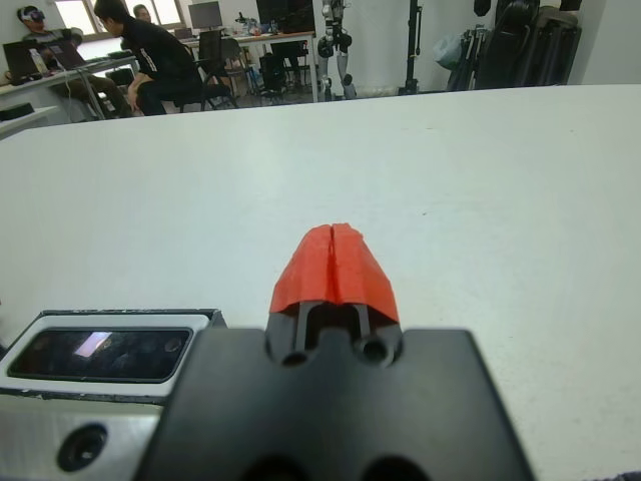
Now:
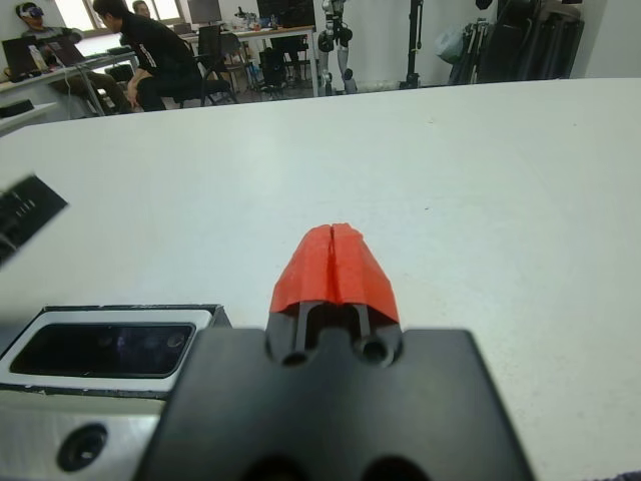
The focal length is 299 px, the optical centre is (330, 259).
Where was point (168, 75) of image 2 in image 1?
[169, 79]
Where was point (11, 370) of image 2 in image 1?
[8, 374]
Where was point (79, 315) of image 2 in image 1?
[77, 319]
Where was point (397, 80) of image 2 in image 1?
[396, 86]
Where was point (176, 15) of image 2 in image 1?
[177, 20]
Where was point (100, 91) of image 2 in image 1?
[101, 95]
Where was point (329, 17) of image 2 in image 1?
[328, 23]
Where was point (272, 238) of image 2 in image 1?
[271, 243]
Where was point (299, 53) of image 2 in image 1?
[299, 58]
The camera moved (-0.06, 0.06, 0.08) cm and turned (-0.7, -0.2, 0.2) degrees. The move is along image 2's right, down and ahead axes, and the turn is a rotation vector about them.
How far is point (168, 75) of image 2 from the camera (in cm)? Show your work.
Match in image 1: (169, 79)
Lens distortion: small
With the camera's turn undone = (169, 79) rotated by (0.7, 0.2, -0.2) degrees = (169, 75)
Parallax in x = 169 - 168 = 1 px, too small to triangulate
Depth by eye ≈ 225.6 cm
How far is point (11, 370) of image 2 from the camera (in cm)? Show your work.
Match in image 1: (8, 374)
Lens distortion: too large to triangulate
Depth by eye ≈ 13.4 cm
